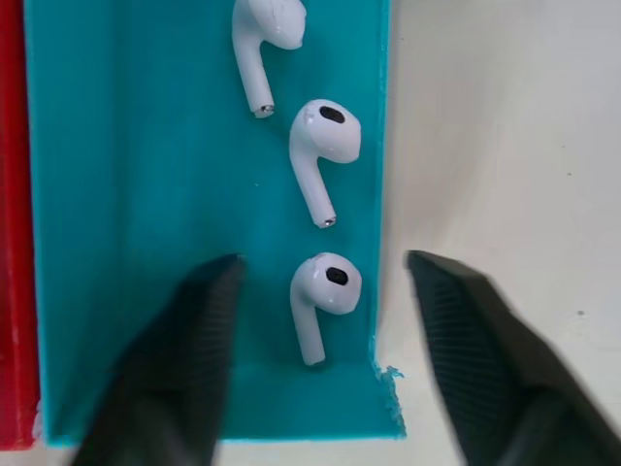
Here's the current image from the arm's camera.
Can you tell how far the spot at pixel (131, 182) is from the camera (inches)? Around 4.0 in.
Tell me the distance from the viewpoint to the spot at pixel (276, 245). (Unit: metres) Around 0.109 m.
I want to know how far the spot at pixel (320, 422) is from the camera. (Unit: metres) Around 0.084 m.
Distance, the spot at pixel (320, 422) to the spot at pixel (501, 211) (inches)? Around 3.4 in.
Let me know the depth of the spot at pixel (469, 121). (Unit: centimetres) Around 11.9 cm.
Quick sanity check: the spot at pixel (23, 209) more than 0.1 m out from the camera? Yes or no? No.
